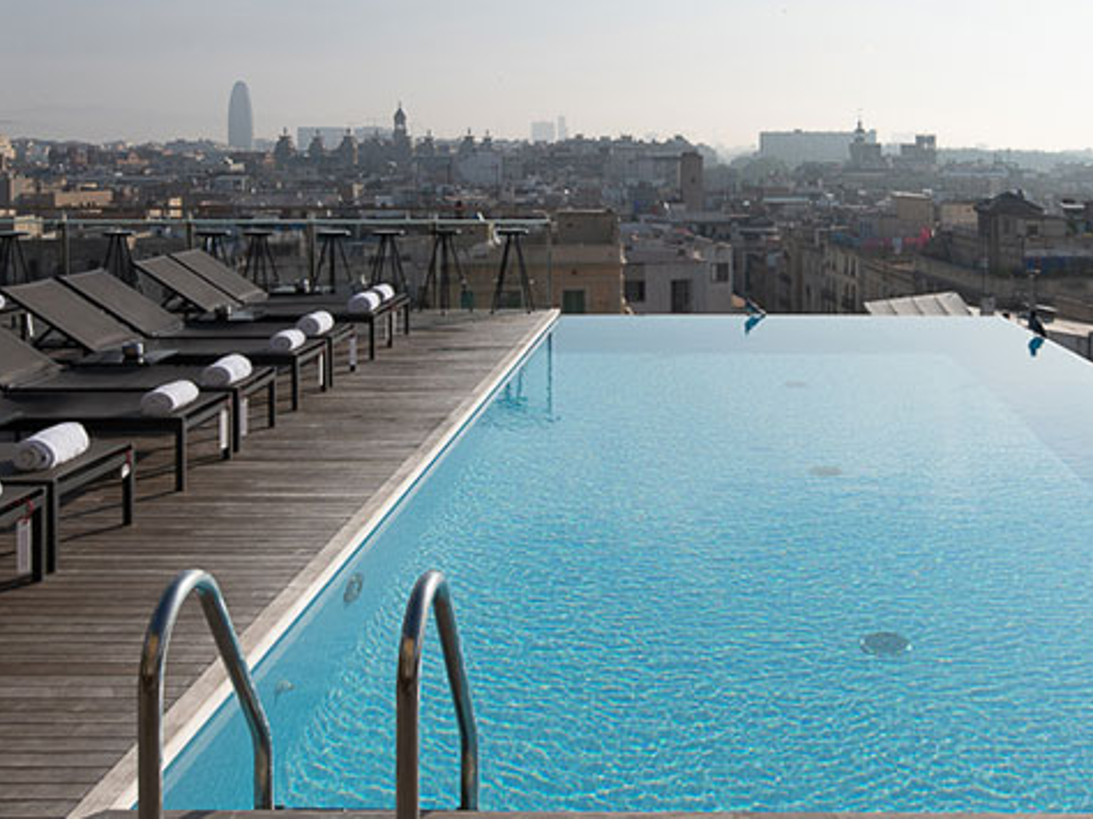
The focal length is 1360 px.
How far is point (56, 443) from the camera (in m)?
4.352
